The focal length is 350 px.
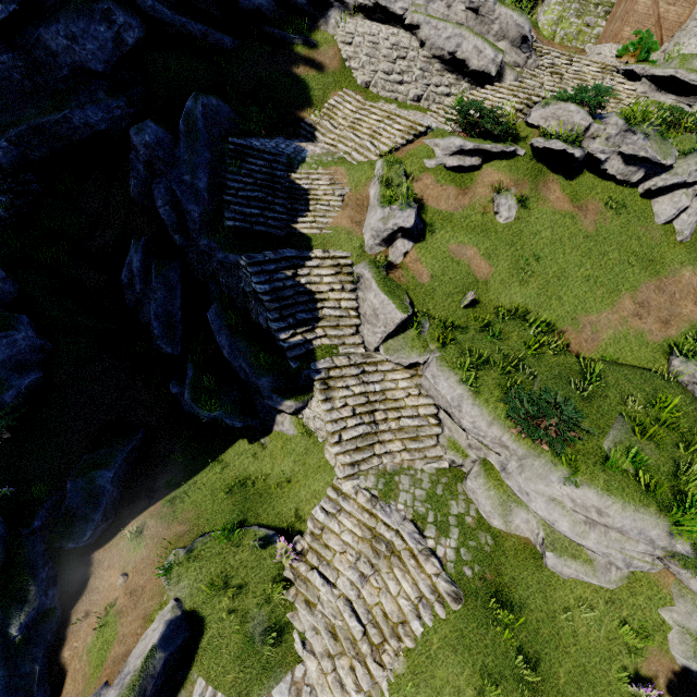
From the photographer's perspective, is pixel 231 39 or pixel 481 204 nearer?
pixel 481 204

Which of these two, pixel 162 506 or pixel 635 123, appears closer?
pixel 162 506

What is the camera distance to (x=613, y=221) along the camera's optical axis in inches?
548

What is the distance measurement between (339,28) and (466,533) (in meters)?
22.1

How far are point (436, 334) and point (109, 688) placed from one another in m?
12.2

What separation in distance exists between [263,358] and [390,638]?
8.04m

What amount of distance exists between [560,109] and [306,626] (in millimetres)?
18945

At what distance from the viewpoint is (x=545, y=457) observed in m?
9.05

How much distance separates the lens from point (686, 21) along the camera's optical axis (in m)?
18.1

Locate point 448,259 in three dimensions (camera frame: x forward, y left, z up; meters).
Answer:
(13.25, -3.79, 3.37)

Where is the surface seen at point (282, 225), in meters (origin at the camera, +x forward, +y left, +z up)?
(13.26, 2.51, 4.66)

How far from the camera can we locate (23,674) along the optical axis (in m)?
8.55

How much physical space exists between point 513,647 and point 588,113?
55.7 ft

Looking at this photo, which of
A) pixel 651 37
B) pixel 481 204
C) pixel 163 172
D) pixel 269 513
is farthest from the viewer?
pixel 651 37

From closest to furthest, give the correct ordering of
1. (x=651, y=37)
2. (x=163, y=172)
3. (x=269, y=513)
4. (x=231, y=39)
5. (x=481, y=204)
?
1. (x=269, y=513)
2. (x=163, y=172)
3. (x=481, y=204)
4. (x=231, y=39)
5. (x=651, y=37)

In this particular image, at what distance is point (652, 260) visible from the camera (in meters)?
13.8

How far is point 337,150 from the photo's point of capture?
15484 mm

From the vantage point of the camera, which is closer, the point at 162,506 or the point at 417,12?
the point at 162,506

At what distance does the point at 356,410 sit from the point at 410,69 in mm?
17157

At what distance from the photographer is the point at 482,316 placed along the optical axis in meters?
12.4

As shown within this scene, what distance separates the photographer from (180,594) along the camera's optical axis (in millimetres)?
8914

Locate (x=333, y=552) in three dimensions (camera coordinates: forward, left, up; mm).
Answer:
(9516, 401, -5576)

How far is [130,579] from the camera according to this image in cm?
988
